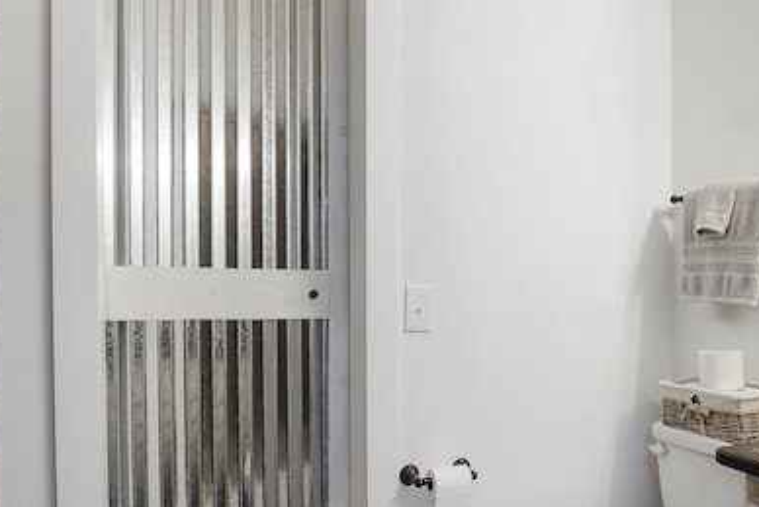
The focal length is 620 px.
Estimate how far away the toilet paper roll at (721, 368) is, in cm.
175.8
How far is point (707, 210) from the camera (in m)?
1.859
